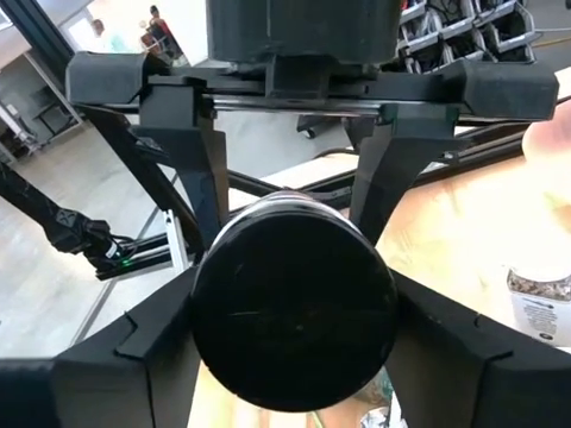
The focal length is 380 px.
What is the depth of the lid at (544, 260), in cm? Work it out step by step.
Actual size ~ 3.2 cm
Edge pixels: (542, 238), (546, 281)
Apparent size = sqrt((546 - 542)**2 + (281 - 238)**2) = 43 px
Distance = focal length * actual size / apparent size = 380 * 3.2 / 43 = 28.3 cm
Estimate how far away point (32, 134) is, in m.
5.016
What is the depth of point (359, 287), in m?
0.081
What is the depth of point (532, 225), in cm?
42.5
